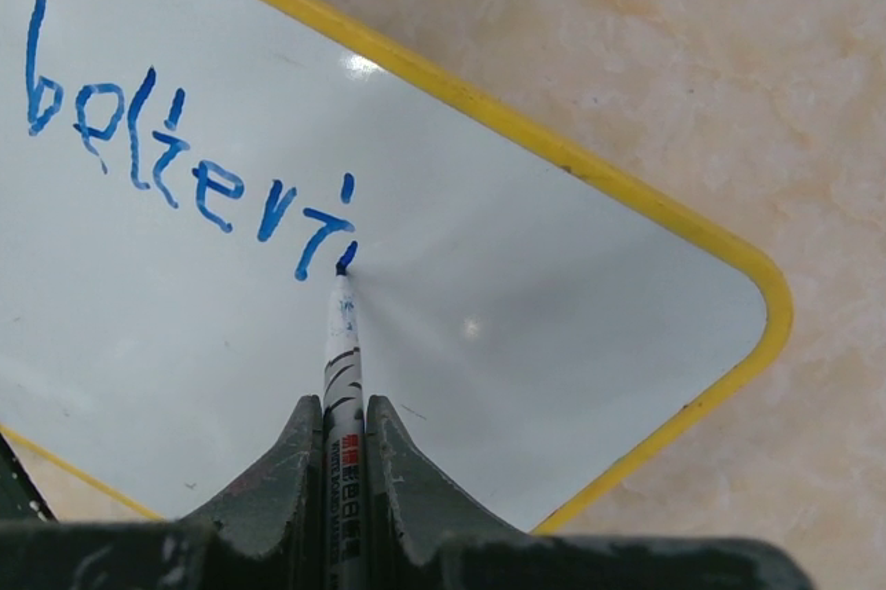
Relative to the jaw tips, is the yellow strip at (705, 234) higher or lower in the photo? higher
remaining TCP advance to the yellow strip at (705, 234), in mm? 38 millimeters
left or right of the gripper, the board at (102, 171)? left
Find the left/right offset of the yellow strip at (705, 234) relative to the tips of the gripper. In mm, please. right: 92 millimeters
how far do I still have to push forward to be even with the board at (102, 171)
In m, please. 0.089 meters
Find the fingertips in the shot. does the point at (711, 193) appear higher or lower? higher
